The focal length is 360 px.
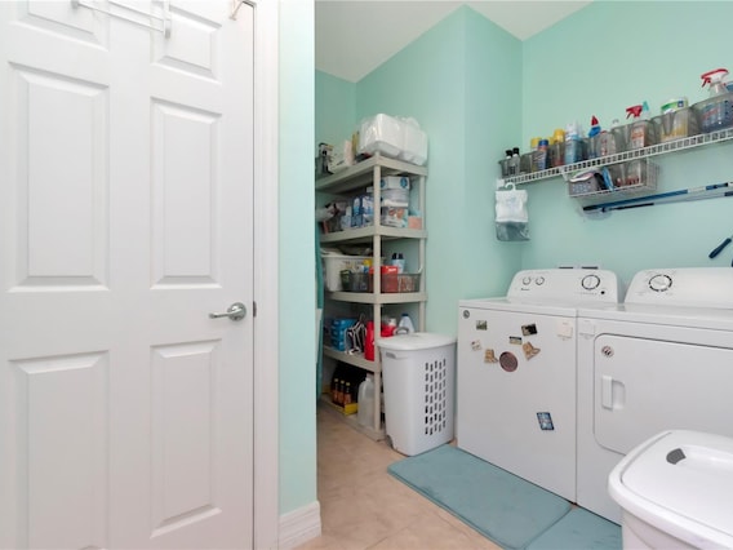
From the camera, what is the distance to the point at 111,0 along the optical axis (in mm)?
1073

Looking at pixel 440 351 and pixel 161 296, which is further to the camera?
pixel 440 351

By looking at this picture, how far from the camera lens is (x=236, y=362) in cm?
129

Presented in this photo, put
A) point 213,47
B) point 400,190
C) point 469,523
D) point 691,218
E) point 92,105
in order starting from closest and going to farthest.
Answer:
1. point 92,105
2. point 213,47
3. point 469,523
4. point 691,218
5. point 400,190

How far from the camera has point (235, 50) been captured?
4.19 feet

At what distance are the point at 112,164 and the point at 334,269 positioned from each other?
168 centimetres

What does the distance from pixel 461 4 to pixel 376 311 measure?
1.99 metres

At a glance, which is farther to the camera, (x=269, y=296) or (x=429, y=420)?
(x=429, y=420)

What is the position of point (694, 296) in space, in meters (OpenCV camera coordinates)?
(1.45, 0.09, 1.58)

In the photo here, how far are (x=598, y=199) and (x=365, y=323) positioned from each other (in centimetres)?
168

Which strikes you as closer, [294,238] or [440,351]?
[294,238]

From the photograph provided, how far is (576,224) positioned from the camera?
2257 mm

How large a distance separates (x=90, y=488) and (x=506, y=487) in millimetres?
1686

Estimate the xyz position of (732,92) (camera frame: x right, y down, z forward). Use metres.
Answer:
(1.58, -0.79, 1.55)

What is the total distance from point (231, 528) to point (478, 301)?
5.09ft

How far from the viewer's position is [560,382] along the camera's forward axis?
166cm

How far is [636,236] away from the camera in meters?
2.01

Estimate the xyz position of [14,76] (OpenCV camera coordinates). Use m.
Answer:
(-0.95, -0.53, 0.97)

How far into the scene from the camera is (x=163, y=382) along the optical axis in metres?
1.16

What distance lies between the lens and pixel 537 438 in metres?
1.74

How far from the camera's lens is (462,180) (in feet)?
7.42

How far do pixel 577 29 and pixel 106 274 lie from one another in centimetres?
286

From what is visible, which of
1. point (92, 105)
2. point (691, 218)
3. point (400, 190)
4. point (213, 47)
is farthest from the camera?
point (400, 190)
